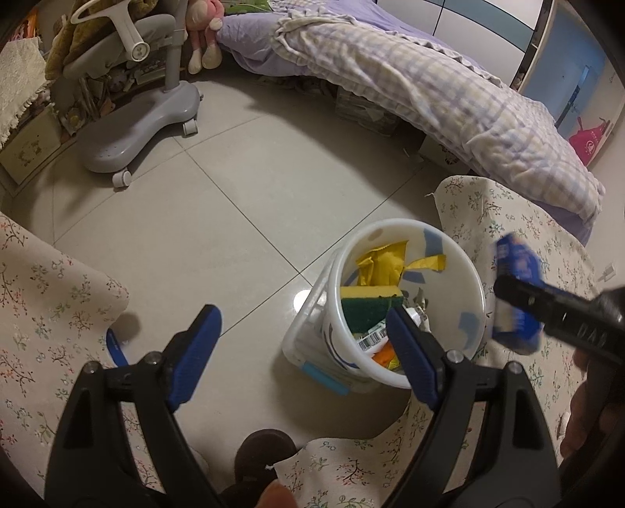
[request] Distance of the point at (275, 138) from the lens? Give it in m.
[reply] 0.779 metres
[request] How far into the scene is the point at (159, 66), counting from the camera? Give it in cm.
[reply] 85.2 centimetres
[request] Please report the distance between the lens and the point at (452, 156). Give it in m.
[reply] 0.774 metres
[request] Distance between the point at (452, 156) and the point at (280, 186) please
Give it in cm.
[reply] 69.5 centimetres
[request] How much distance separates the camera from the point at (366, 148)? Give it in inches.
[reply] 32.0 inches
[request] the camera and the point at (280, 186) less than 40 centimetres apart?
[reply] No
